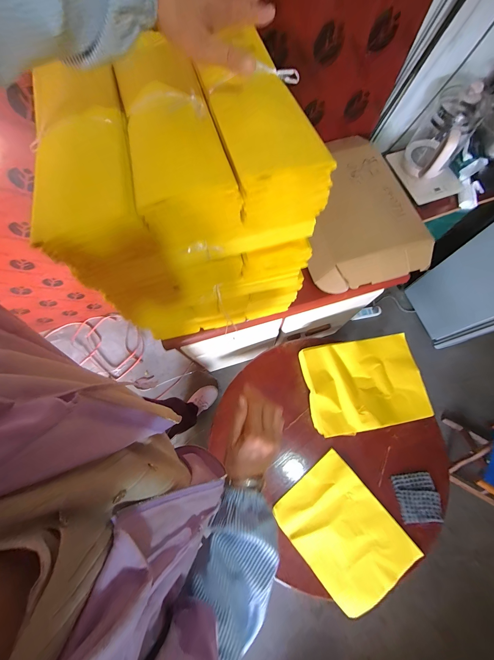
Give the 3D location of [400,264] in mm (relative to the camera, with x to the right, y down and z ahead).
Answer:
(401, -169, 633)

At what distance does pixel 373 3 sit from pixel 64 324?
5.610 feet

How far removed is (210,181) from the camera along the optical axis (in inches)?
11.20

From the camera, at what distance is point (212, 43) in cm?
26.2

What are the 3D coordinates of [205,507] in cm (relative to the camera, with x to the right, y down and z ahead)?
(-4.5, 19.6, 26.8)

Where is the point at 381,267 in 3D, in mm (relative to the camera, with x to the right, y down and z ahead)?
(354, -164, 638)

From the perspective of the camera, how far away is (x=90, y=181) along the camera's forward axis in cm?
29.7

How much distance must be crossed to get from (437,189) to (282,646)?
1.902m

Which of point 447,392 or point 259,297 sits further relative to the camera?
point 447,392

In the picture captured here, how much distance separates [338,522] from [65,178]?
1009 mm

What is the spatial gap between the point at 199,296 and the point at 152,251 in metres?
0.150

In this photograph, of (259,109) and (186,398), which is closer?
(259,109)

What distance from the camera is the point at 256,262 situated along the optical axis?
41.9 centimetres

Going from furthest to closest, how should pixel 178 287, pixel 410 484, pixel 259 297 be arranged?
1. pixel 410 484
2. pixel 259 297
3. pixel 178 287

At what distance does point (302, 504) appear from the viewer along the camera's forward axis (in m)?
0.732

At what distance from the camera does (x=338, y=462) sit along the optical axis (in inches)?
30.32

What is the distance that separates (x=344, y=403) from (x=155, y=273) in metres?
0.669

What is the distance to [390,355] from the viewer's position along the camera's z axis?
2.622ft

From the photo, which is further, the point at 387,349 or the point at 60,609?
the point at 387,349

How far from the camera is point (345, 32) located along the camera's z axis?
1.781 feet

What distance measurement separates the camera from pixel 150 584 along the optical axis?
0.579ft

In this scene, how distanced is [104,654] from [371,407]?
30.23 inches

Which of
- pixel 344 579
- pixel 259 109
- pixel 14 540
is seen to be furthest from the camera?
pixel 344 579
